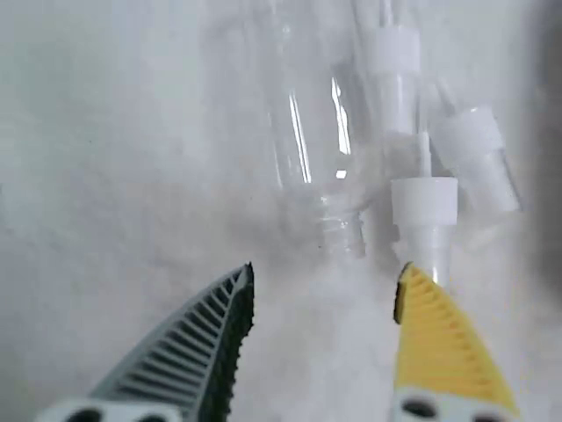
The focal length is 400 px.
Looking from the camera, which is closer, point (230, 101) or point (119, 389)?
point (119, 389)

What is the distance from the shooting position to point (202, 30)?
0.583 ft

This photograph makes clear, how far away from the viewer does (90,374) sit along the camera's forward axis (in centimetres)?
16.5

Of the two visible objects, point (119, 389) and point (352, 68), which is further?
point (352, 68)

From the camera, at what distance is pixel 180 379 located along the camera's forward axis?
8.5 cm

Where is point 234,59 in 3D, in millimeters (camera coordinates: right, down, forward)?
(-21, -67, 175)

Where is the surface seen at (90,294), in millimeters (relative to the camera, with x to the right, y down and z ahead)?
(-81, 35, 168)

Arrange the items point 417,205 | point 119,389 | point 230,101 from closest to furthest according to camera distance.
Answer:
1. point 119,389
2. point 417,205
3. point 230,101

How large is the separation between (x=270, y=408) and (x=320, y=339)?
3.4cm

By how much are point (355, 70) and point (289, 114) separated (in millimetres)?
33

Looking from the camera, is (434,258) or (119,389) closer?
(119,389)

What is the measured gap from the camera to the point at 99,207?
0.171m

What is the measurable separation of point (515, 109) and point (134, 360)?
0.555ft

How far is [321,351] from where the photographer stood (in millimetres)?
160

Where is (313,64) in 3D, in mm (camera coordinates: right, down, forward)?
(14, -63, 172)

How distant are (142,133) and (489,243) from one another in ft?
0.500

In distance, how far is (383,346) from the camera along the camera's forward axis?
0.521 feet

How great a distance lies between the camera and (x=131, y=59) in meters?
0.178

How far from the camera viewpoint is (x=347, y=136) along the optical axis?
16.7 cm

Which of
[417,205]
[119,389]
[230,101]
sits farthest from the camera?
[230,101]

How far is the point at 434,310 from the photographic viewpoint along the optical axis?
108mm

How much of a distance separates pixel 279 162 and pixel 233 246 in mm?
41

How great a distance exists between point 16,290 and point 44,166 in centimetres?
5.4
